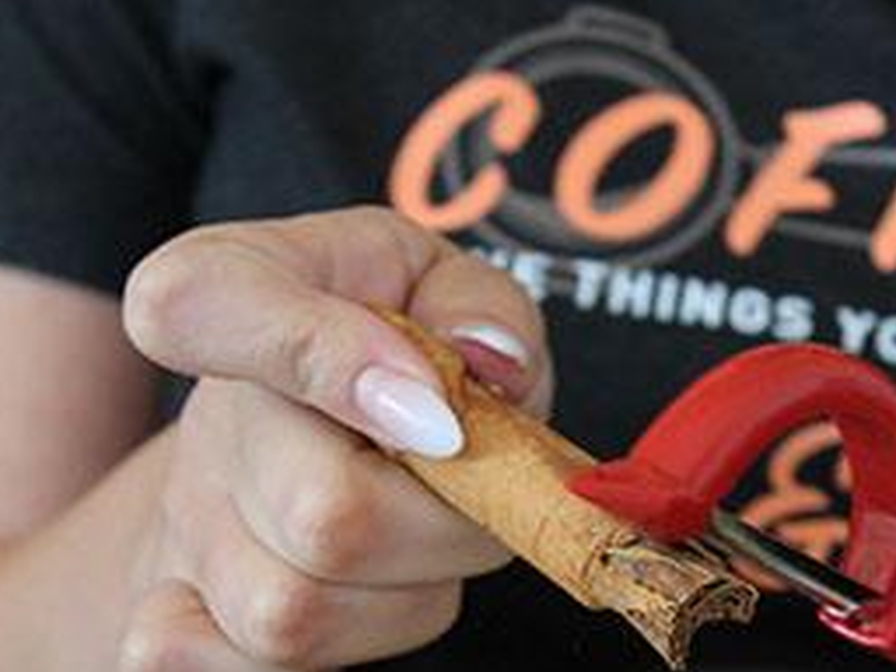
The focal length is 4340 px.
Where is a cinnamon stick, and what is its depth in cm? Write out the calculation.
Location: (561, 519)
Edges: (383, 316), (698, 631)
Span in the image = √((698 - 383)² + (631 - 316)²) = 445 px
True span ≈ 6.3 cm
Distance from the camera = focal length · true span / span in the image = 4340 · 6.3 / 445 = 61.4 cm
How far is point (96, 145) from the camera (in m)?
0.853
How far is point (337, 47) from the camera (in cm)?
85.8
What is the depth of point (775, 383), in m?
0.594
